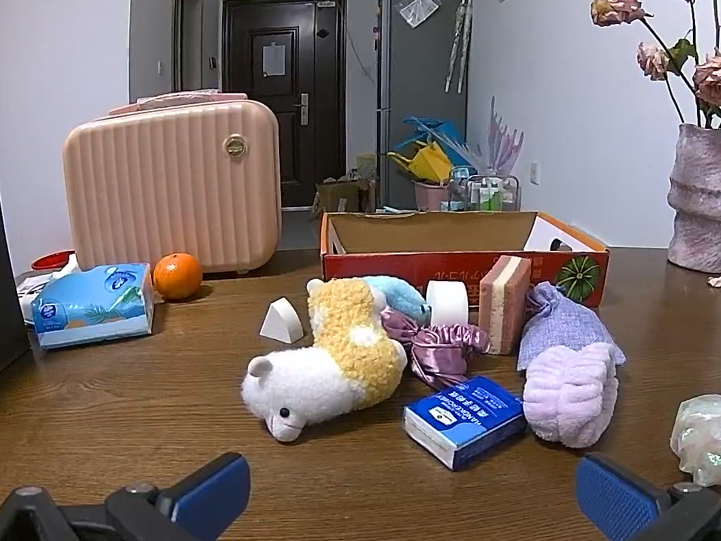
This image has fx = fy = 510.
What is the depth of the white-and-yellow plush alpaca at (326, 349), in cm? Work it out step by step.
Real size ≈ 11.1 cm
Edges: (241, 388), (381, 325)
Size in pixels = √((381 − 241)² + (388 − 325)²) = 154 px
Depth = focal length × real size / size in pixels = 510 × 11.1 / 154 = 36.8 cm
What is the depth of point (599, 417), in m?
0.33
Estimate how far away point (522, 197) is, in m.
2.19
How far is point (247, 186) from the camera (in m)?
0.61
